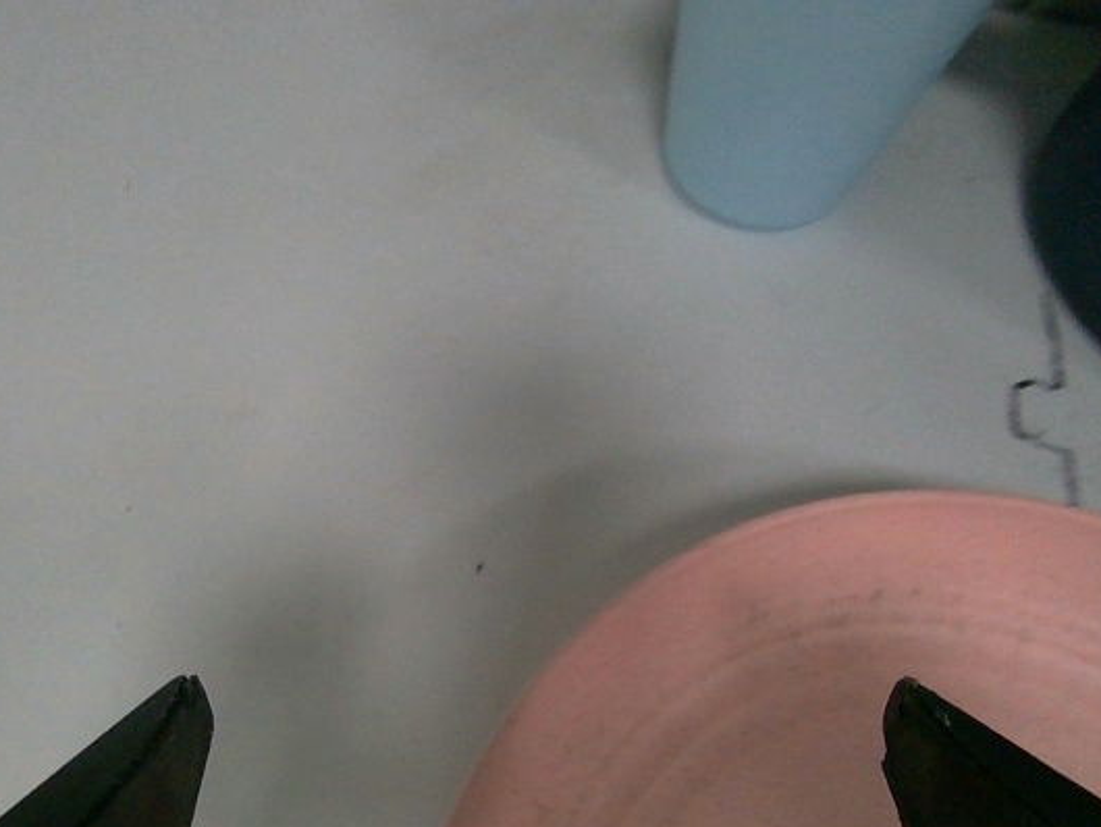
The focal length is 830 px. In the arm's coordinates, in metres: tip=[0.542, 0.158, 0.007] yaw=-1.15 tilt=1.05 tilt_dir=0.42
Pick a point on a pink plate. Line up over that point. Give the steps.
Pink plate: pixel (674, 825)
Going straight down, the gripper lands at: (491, 790)
Error right in the picture: about 0.038 m
Error up in the picture: about -0.003 m
Picture right, in the arm's axes = (cos(yaw), sin(yaw)) = (cos(-1.15), sin(-1.15)) = (0.408, -0.913)
Picture up, in the arm's axes = (-sin(yaw), cos(yaw)) = (0.913, 0.408)
Move = error right * picture right + error up * picture up = 0.038 * (0.408, -0.913) + (-0.003) * (0.913, 0.408) = (0.013, -0.036) m
Target = tip + move = (0.542, 0.158) + (0.013, -0.036) = (0.555, 0.122) m
Length of the move = sqrt(0.013^2 + (-0.036)^2) = 0.038 m
Lined up already (within 0.02 m)? 0.038 >= 0.02, so no
